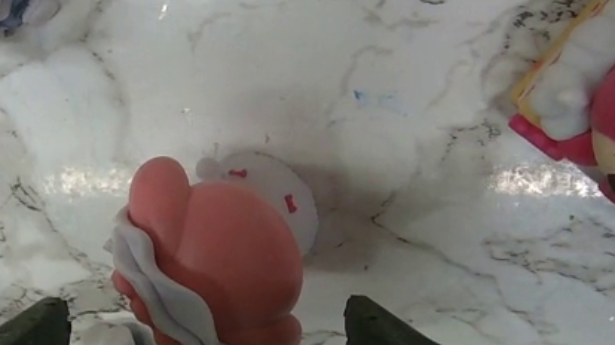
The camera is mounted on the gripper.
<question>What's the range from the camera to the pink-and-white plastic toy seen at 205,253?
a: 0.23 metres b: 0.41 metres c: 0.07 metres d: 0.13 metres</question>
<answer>d</answer>
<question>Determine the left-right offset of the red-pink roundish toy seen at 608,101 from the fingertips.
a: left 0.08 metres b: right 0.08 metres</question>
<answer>b</answer>
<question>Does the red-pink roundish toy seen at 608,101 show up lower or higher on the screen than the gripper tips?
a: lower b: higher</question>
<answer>b</answer>
